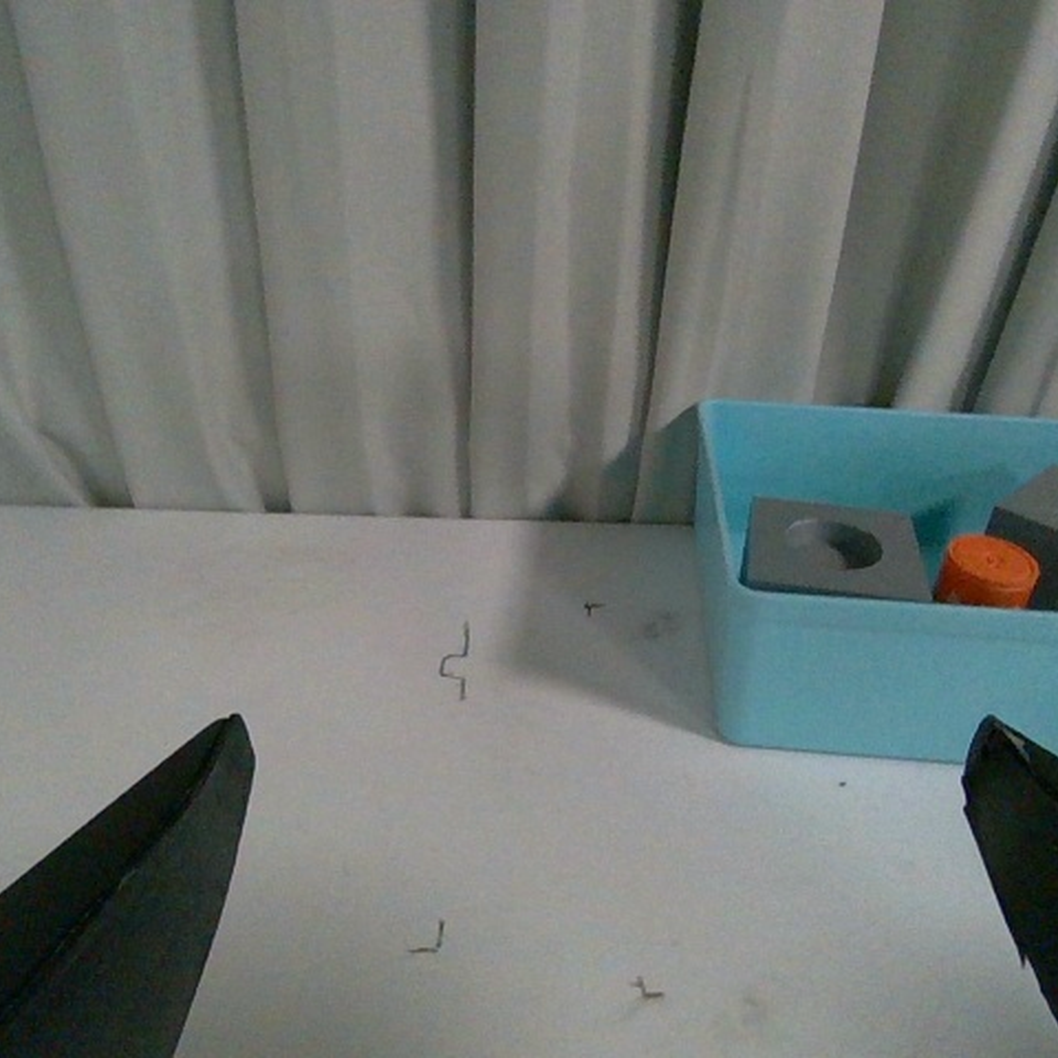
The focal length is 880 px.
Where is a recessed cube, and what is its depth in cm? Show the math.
Position in the image: (823, 549)
Endpoints: (747, 541), (922, 560)
Size in pixels = sqrt((922 - 747)**2 + (560 - 541)**2) = 176 px
True size ~ 9.2 cm
Distance = focal length * true size / size in pixels = 880 * 9.2 / 176 = 46.0 cm
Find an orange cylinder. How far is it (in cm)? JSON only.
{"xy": [988, 571], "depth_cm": 46.3}
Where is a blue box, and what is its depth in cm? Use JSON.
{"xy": [876, 677], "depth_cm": 42.9}
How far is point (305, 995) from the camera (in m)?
0.351
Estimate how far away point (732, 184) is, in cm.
50.7
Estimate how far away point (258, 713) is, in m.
0.491
